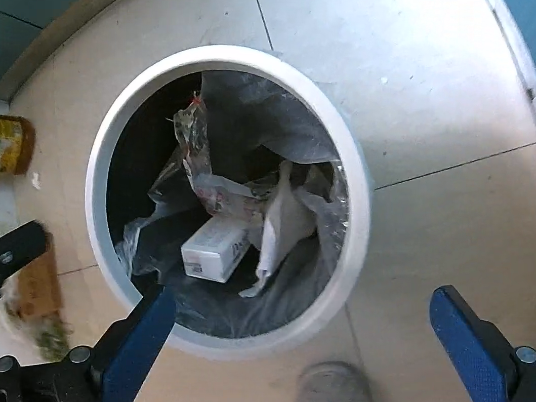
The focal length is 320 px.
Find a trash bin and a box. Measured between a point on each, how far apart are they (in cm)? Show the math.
Trash bin: pixel (133, 144), depth: about 25.3 cm
Box: pixel (215, 249), depth: about 28.1 cm
Difference in the image plane: about 12.1 cm
Depth difference = 28.1 - 25.3 = 2.8 cm
Distance = sqrt(difference in the image plane^2 + depth difference^2) = sqrt(12.1^2 + 2.8^2) = 12.4 cm
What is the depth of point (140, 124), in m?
0.246
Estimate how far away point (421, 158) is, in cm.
41.7
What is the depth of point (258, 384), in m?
0.489
